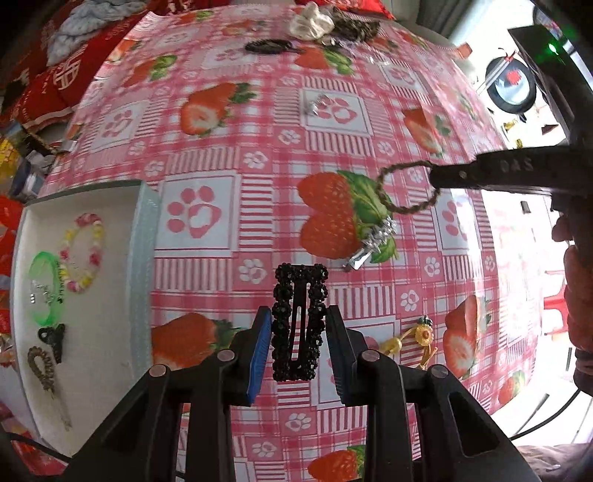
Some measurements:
Question: Depth check: which is nearer the camera, the point at [338, 322] or the point at [135, 107]?
Answer: The point at [338, 322].

Question: Is the distance from the camera to the point at [410, 144] smaller than the distance from the camera to the point at [416, 84]? (Y/N)
Answer: Y.

Question: how far the point at [410, 144] from the point at [338, 322]
Use meters.
Answer: 0.218 m.

